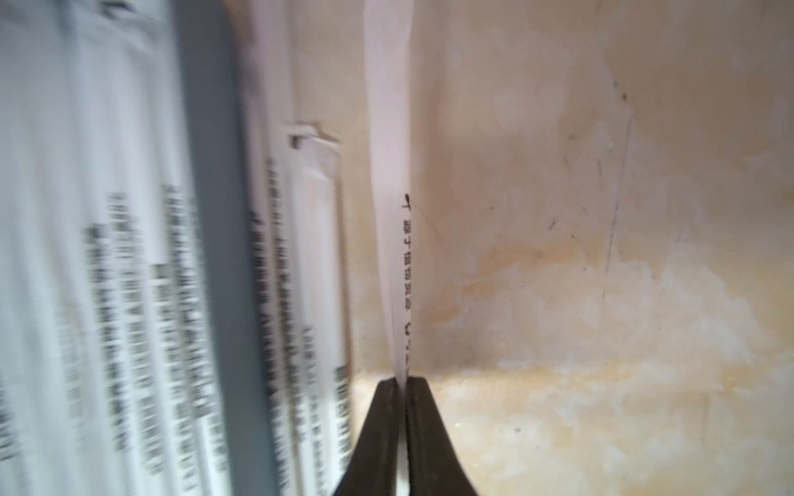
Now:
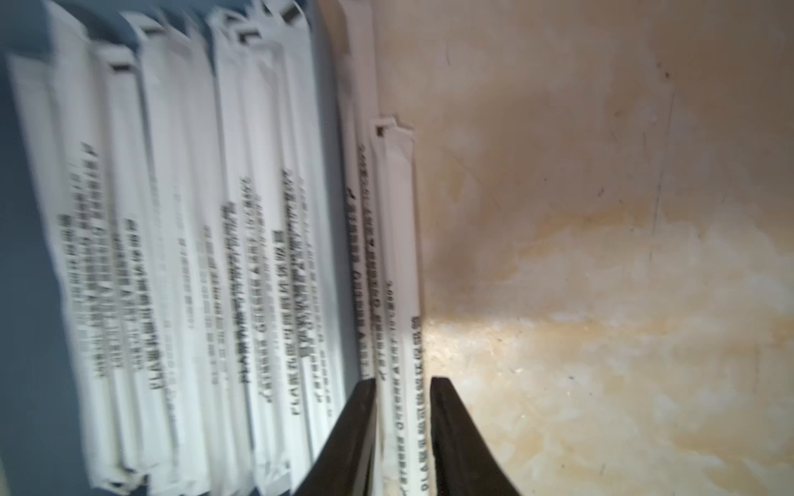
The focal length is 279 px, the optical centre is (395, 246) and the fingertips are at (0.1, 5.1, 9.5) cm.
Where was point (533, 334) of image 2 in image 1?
[477, 383]
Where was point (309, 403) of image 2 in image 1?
[208, 472]
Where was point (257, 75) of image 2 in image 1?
[124, 59]
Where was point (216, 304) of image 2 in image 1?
[80, 352]
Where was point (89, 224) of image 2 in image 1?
out of view
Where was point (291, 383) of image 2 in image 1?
[182, 452]
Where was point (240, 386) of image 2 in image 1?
[116, 455]
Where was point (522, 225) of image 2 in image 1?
[466, 259]
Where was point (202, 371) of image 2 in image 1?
[63, 437]
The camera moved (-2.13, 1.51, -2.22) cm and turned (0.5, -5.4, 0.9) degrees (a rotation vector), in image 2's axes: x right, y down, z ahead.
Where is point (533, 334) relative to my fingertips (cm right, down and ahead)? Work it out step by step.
In image 1: (477, 383)
Lens distortion: small
Without the rotation = (477, 383) rotated by (-0.5, 5.4, -0.9) degrees = (509, 389)
Parallax in y = 389 - 334 = 55 px
Pixels from centre = 389 - 246 = 143 px
Depth = (focal length × move down - pixels from centre × move ahead) / parallax = (279 × 1.51 - 143 × (-2.22)) / 55 = (421.29 - (-317.46)) / 55 = 738.75 / 55 = 13.4 cm
Right of the camera ≈ 6.6 cm
Down from the camera ≈ 4.0 cm
Offset = (right, down, depth) - fingertips = (6.6, 4.0, 13.4) - (0.1, 5.1, 9.5) = (6.5, -1.1, 3.9) cm
Between the fingers? no
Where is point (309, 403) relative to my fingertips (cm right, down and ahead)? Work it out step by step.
In image 1: (208, 472)
Lens distortion: small
Without the rotation = (208, 472) rotated by (-0.5, 5.4, -0.9) degrees = (246, 466)
Parallax in x = 246 - 309 = -63 px
Pixels from centre = 246 - 395 = -149 px
Depth = (focal length × move right - pixels from centre × move ahead) / parallax = (279 × (-2.13) - (-149) × (-2.22)) / (-63) = (-594.27 - 330.78) / (-63) = -925.05 / (-63) = 14.7 cm
Right of the camera ≈ -4.6 cm
Down from the camera ≈ 7.7 cm
Offset = (right, down, depth) - fingertips = (-4.6, 7.7, 14.7) - (0.1, 5.1, 9.5) = (-4.7, 2.6, 5.2) cm
Between the fingers? no
